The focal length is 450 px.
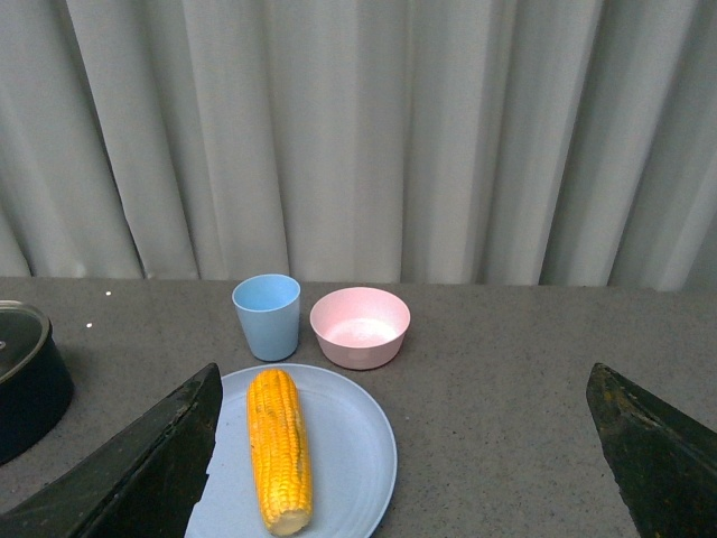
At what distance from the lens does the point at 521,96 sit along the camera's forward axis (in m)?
0.572

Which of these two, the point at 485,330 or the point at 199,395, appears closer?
the point at 199,395

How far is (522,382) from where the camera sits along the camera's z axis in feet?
1.628

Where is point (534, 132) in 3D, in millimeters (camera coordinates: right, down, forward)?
(229, -185, 579)

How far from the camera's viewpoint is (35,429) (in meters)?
0.433

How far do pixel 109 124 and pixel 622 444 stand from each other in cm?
62.3

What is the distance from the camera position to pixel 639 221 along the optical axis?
0.646 metres

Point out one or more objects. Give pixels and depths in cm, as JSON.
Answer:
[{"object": "corn", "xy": [278, 446], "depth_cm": 37.1}]

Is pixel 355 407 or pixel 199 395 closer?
pixel 199 395

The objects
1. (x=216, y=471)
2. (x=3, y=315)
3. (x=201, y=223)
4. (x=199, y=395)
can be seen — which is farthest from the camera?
(x=201, y=223)

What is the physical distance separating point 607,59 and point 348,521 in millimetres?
588

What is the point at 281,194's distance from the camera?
631 mm

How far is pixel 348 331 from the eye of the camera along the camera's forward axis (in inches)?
22.65

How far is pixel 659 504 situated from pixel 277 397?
0.375 meters

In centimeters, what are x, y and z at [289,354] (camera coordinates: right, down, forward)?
(-8.5, 9.7, 54.1)

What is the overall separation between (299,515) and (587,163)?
22.10 inches

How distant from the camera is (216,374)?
0.314ft

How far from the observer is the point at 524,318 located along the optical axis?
0.601m
